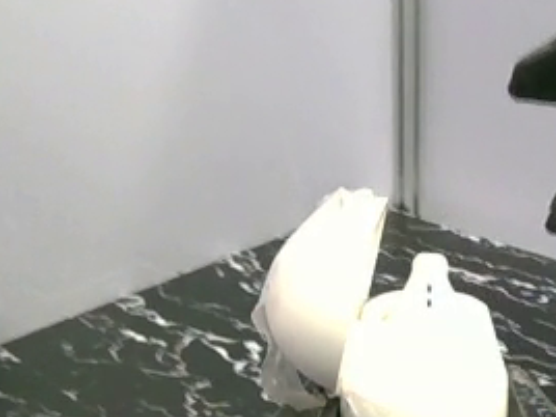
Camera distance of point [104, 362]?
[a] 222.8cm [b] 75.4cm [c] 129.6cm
[b]
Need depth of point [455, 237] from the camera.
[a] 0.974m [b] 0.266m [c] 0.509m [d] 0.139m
[a]
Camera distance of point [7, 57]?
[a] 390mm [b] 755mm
[b]
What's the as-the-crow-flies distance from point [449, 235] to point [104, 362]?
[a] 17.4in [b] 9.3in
[a]
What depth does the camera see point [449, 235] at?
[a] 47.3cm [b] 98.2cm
[b]
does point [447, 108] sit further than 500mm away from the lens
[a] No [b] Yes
[b]
